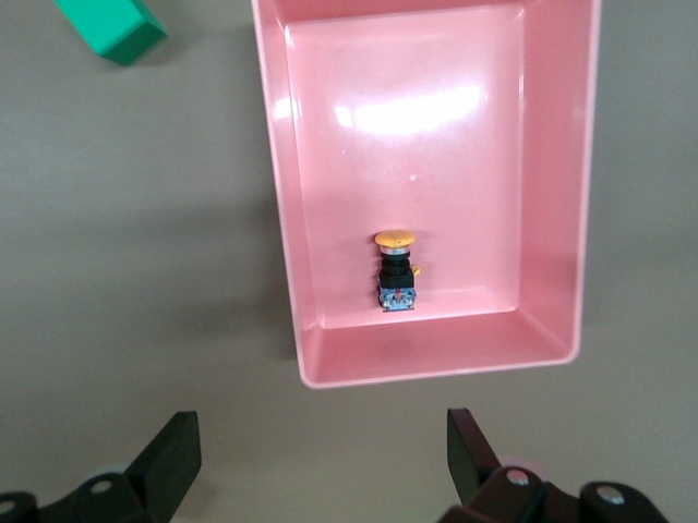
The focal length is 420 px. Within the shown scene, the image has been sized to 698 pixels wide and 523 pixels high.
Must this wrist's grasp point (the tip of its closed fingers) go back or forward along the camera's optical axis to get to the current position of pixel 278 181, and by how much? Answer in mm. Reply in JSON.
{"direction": "forward", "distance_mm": 153}

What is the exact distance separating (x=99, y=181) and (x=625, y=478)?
0.69 m

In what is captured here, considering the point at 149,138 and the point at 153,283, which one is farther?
the point at 153,283

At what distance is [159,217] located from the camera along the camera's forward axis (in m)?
0.41

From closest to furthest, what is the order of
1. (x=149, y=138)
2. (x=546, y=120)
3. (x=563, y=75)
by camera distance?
(x=563, y=75), (x=546, y=120), (x=149, y=138)

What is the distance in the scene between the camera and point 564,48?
32.7cm

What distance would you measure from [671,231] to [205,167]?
1.570 feet

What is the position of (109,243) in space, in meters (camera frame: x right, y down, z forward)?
(-0.242, -0.020, 0.420)

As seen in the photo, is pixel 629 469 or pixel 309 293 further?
pixel 629 469

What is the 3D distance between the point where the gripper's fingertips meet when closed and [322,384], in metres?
0.20

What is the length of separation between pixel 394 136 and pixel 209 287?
0.784ft

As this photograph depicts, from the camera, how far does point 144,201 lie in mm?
410

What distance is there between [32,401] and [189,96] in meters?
0.38

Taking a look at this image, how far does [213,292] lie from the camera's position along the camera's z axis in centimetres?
43.7

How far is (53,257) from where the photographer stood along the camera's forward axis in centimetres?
42.1

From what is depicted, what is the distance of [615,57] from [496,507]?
44.1cm

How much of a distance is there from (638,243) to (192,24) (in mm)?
486

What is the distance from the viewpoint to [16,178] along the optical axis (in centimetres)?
40.0

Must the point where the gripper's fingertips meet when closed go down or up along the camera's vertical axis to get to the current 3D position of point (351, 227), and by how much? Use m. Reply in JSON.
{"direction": "up", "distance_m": 0.096}

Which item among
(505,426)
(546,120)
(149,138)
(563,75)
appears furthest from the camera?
(505,426)

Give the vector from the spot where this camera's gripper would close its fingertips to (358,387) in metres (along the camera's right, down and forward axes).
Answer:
(0.018, 0.080, 0.309)

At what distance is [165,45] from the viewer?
374mm

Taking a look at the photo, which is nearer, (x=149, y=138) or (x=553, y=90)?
(x=553, y=90)

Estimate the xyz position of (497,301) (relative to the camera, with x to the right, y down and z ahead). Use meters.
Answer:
(0.157, 0.041, 0.451)

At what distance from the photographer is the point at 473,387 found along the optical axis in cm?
47.8

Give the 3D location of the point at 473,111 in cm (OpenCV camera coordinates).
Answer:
(11.5, -14.3, 39.7)

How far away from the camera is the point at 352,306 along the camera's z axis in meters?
0.45
